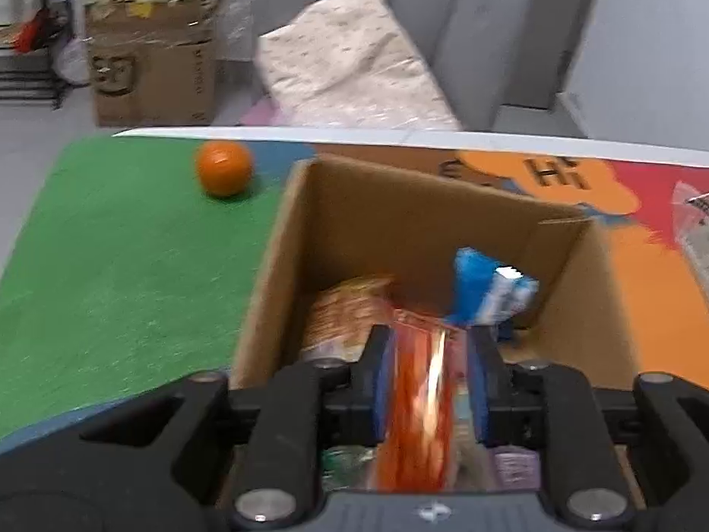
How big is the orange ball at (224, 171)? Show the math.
Actual size ≈ 4.1 cm
Opposite edges: (224, 140), (224, 197)
Size in the image = 197 - 140 = 57 px
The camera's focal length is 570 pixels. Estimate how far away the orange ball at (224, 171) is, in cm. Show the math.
Depth = focal length * actual size / size in the image = 570 * 4.1 / 57 = 41.0 cm
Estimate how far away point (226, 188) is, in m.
0.39
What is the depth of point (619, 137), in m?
1.79
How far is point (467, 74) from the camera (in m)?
0.98
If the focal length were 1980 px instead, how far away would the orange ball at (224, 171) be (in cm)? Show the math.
Depth = focal length * actual size / size in the image = 1980 * 4.1 / 57 = 142.4 cm
